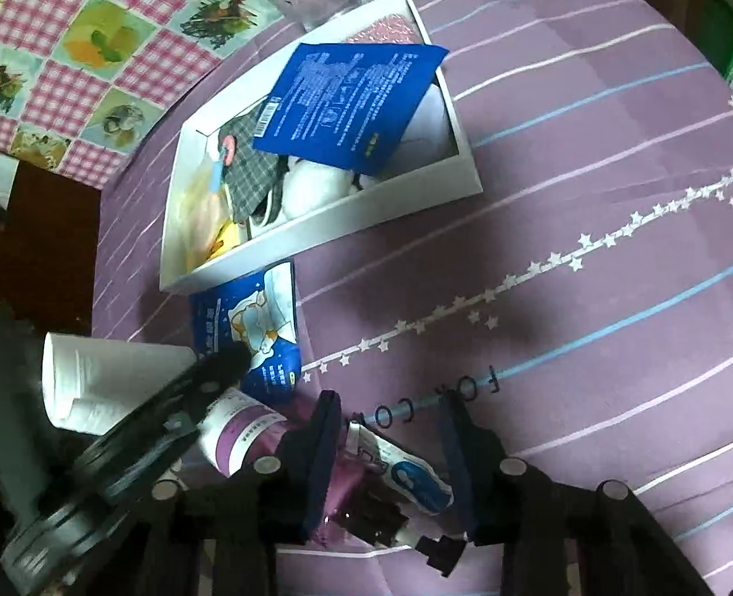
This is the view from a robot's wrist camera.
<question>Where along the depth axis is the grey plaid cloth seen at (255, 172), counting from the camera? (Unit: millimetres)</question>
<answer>229 mm.</answer>
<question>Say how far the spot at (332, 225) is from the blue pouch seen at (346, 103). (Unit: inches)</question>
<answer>3.0 in.</answer>
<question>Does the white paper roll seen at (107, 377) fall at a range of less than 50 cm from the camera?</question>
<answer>Yes.</answer>
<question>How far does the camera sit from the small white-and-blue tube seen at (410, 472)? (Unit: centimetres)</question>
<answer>17.4 cm.</answer>
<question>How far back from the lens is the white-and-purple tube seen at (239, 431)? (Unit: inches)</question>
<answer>7.2 in.</answer>
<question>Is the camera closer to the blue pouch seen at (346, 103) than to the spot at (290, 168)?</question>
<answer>Yes.</answer>
